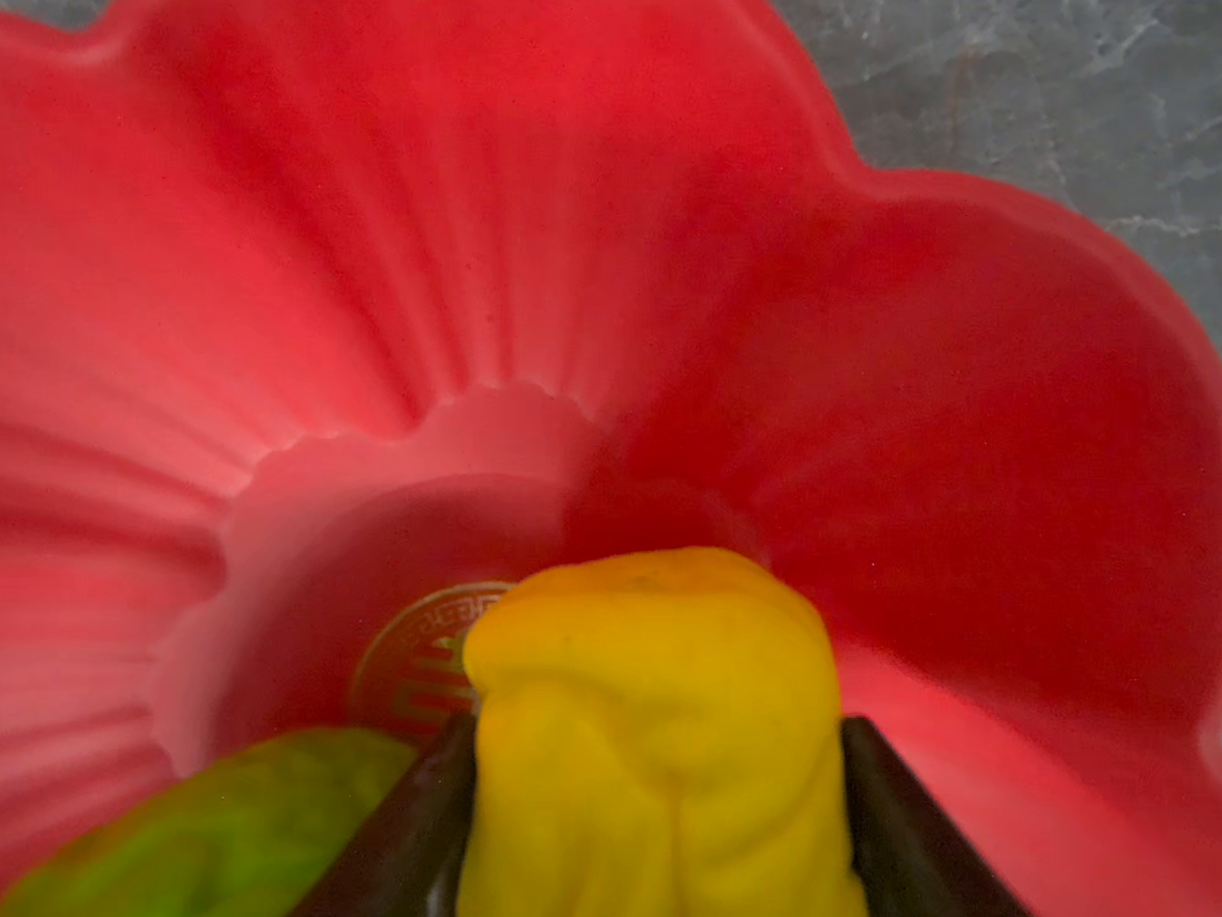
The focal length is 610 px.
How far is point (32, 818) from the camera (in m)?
0.114
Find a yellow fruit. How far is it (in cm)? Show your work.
Position in the image: (659, 744)
Endpoints: (476, 743), (841, 743)
Apparent span = 841 - 476 = 365 px
Physical span ≈ 4.6 cm
Distance from the camera = focal length * physical span / apparent span = 610 * 4.6 / 365 = 7.7 cm
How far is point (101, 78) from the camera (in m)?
0.069
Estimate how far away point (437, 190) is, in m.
0.093
